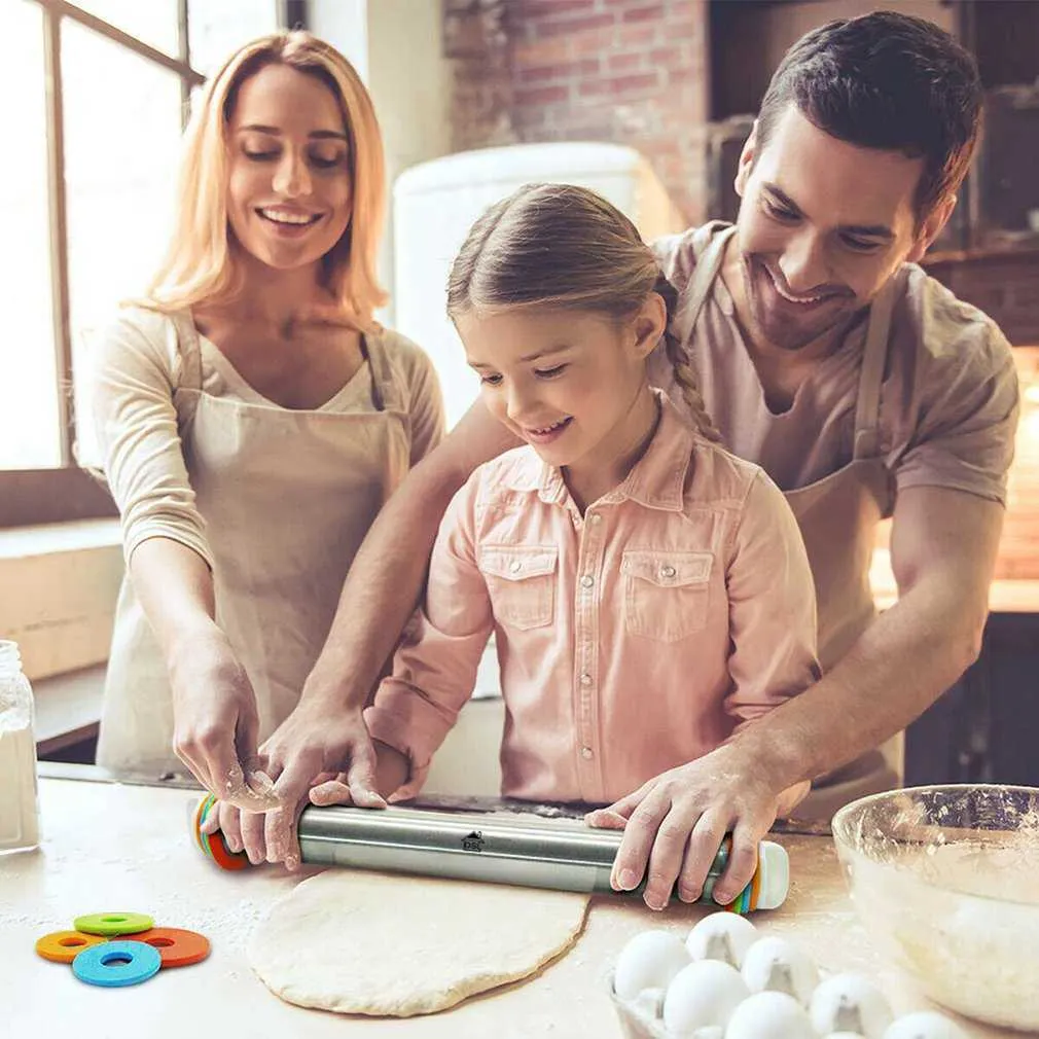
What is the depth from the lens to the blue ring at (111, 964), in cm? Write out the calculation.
Edge pixels: (71, 964), (161, 964)
True size across the view ≈ 5.4 cm
Size in pixels = 161 - 71 = 90 px
Focal length ≈ 1090 px
Distance = focal length × true size / size in pixels = 1090 × 5.4 / 90 = 65.4 cm
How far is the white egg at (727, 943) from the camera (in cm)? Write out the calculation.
Edge pixels: (690, 930), (754, 942)
True size across the view ≈ 3.4 cm
Size in pixels = √((754 - 690)² + (942 - 930)²) = 65 px
Distance = focal length × true size / size in pixels = 1090 × 3.4 / 65 = 57.0 cm
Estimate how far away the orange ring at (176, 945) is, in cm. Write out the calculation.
Edge pixels: (130, 939), (210, 942)
True size across the view ≈ 5.0 cm
Size in pixels = √((210 - 130)² + (942 - 939)²) = 80 px
Distance = focal length × true size / size in pixels = 1090 × 5.0 / 80 = 68.1 cm
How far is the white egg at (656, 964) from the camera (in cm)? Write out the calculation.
Edge pixels: (616, 962), (689, 962)
True size across the view ≈ 3.6 cm
Size in pixels = 689 - 616 = 73 px
Distance = focal length × true size / size in pixels = 1090 × 3.6 / 73 = 53.8 cm
